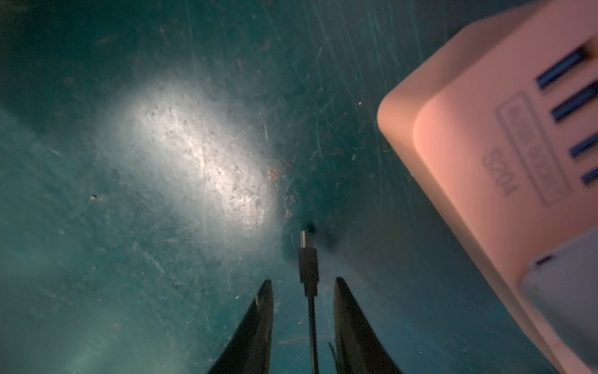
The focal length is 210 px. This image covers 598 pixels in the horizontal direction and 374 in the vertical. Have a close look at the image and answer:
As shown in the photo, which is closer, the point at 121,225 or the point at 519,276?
the point at 519,276

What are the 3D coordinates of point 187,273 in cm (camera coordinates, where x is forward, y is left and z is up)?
(11.8, 6.3, -5.2)

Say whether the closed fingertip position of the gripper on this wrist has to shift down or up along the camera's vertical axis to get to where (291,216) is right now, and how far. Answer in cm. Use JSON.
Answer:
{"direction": "up", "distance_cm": 3.2}

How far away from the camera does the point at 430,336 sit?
12.5cm

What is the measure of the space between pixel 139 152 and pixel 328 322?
0.13 m

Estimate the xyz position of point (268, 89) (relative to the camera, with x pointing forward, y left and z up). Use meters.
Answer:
(0.085, 0.013, 0.032)

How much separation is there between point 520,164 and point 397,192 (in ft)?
0.14

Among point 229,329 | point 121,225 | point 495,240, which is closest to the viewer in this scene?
point 495,240

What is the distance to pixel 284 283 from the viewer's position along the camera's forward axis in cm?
11.7

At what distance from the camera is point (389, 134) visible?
79 millimetres

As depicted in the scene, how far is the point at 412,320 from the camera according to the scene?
122mm

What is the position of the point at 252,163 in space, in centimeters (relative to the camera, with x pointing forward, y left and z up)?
(9.6, 2.1, 0.5)

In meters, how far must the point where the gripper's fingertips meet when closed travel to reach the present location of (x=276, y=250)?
0.02

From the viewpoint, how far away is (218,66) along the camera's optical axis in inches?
3.29

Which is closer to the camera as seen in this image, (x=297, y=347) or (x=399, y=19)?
(x=399, y=19)

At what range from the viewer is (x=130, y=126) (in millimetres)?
93

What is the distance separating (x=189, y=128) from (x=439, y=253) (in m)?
0.13

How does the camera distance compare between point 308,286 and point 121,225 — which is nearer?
point 308,286

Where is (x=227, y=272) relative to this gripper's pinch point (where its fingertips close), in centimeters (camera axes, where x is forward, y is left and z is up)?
(2.2, 4.1, 0.0)

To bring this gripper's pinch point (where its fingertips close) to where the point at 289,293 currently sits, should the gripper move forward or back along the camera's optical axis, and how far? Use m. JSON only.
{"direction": "forward", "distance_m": 0.024}

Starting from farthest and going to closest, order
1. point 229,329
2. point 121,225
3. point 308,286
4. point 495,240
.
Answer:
point 229,329
point 121,225
point 308,286
point 495,240

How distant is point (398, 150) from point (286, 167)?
4.7 centimetres

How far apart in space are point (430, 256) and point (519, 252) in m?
0.04

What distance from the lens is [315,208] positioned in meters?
0.10

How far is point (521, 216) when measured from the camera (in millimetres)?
65

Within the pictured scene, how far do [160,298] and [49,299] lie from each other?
7.3 cm

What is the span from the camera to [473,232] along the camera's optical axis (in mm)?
68
